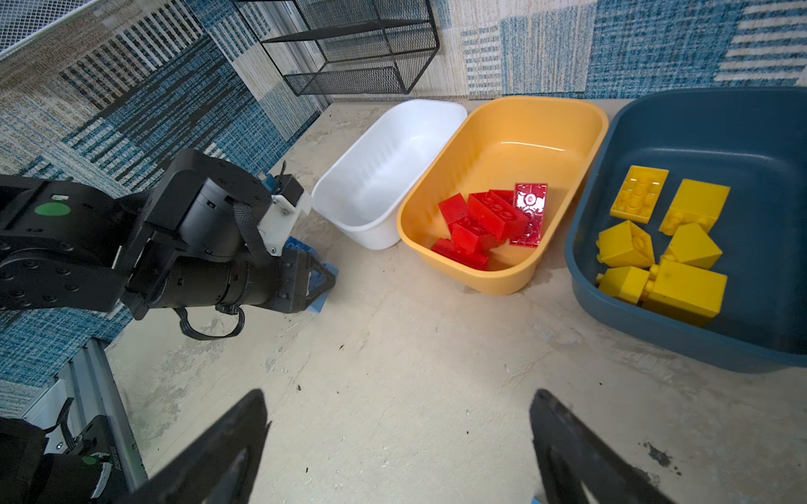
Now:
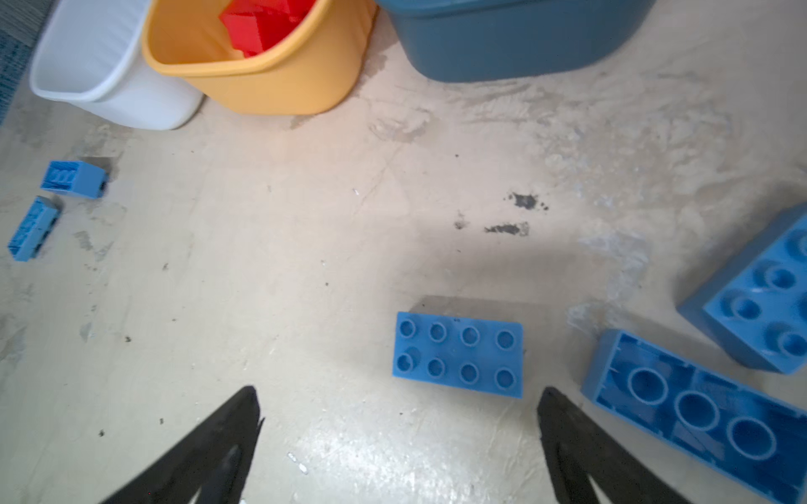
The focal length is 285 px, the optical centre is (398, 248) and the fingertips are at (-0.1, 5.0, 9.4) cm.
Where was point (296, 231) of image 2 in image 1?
[451, 374]
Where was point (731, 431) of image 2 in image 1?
out of view
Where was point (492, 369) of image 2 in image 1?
out of view
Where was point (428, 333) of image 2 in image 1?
out of view
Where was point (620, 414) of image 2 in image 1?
out of view
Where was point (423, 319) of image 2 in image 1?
out of view
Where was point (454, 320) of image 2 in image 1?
out of view
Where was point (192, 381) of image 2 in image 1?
[339, 451]
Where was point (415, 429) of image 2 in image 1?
out of view
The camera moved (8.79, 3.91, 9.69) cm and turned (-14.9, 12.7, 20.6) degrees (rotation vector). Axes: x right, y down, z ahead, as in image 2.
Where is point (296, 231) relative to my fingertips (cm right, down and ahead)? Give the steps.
In image 1: (451, 374)
Lens distortion: small
Corrected for the turn = (451, 374) rotated by (14.9, -12.7, -20.6) degrees = (411, 279)
Shift in x = 411 - 296 = 115 px
Pixels from centre = 411 - 398 = 13 px
Depth = (focal length × move right - pixels from centre × move ahead) / shift = (285 × 8.79 - 13 × 9.69) / 115 = (2505.15 - 125.97) / 115 = 2379.18 / 115 = 20.7 cm
Right of the camera = (x - centre x) × depth / focal length = (296 - 398) × 20.7 / 285 = -7.4 cm
Down from the camera = (y - centre y) × depth / focal length = (231 - 248) × 20.7 / 285 = -1.2 cm
Offset = (right, down, depth) - fingertips = (-7.4, -1.2, 20.7) - (-0.1, 5.0, 9.4) = (-7.3, -6.2, 11.3) cm
If I closed now, would that point be between the fingertips? no
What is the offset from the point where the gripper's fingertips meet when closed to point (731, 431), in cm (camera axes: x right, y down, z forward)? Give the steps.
In image 1: out of view, so can't triangulate
Estimated depth ≈ 10.4 cm
Right of the camera ≈ 12.2 cm
Down from the camera ≈ 6.3 cm
Offset = (right, down, depth) - fingertips = (12.2, 6.3, 10.4) - (-0.1, 5.0, 9.4) = (12.3, 1.3, 1.0) cm
If I closed now, would that point be between the fingertips? no
